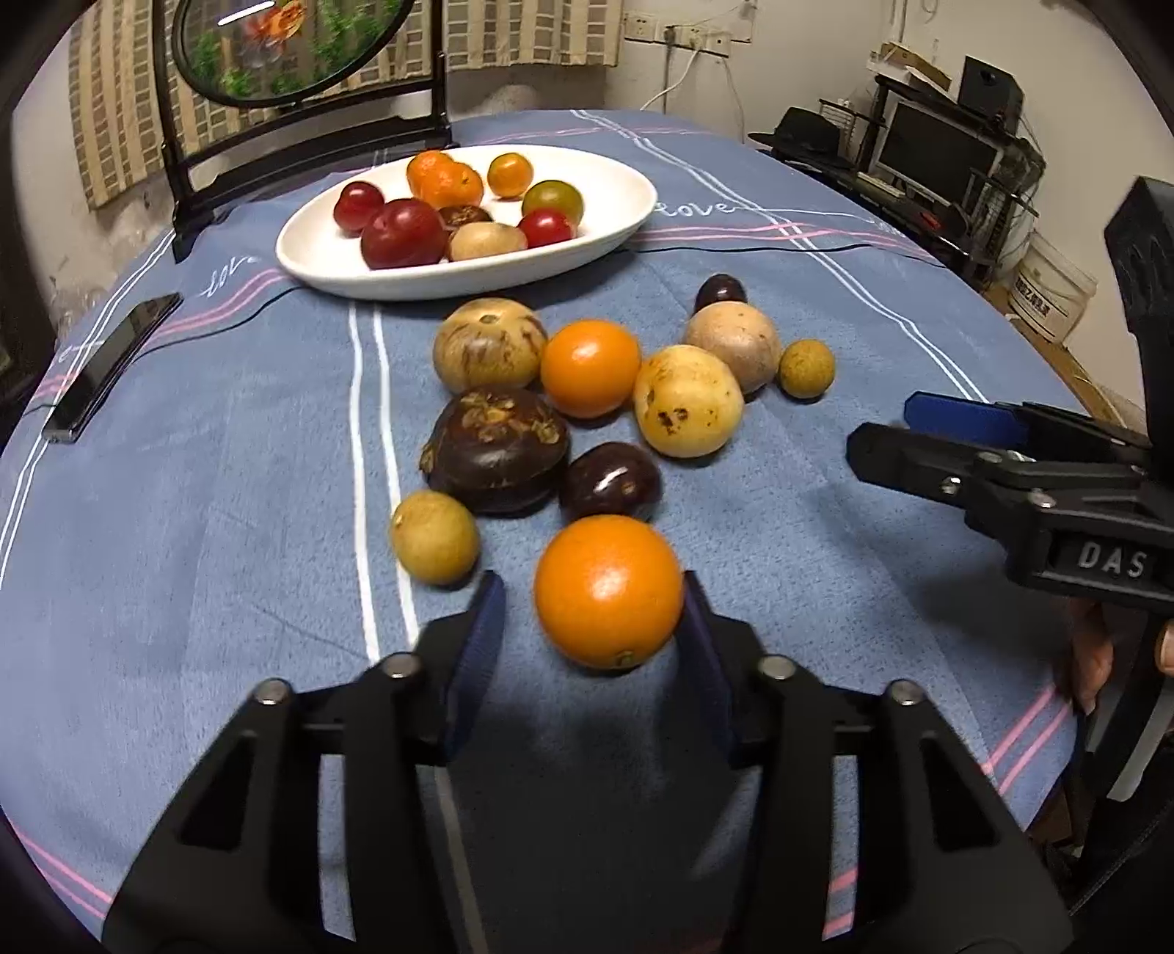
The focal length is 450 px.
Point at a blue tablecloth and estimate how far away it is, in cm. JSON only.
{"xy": [220, 529], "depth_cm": 12.6}
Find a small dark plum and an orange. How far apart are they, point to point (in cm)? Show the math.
Small dark plum: at (611, 484), depth ~ 12.3 cm
Orange: at (608, 591), depth ~ 9.3 cm
Difference in the image plane ~ 2.2 cm
Depth difference = 12.3 - 9.3 = 3.0 cm
Straight-line distance = sqrt(difference in the image plane**2 + depth difference**2) = sqrt(2.2**2 + 3.0**2) = 3.7 cm
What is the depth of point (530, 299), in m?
0.22
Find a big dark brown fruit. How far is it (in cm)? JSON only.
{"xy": [497, 449], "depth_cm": 12.8}
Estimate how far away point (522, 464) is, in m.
0.13
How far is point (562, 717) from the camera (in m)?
0.10
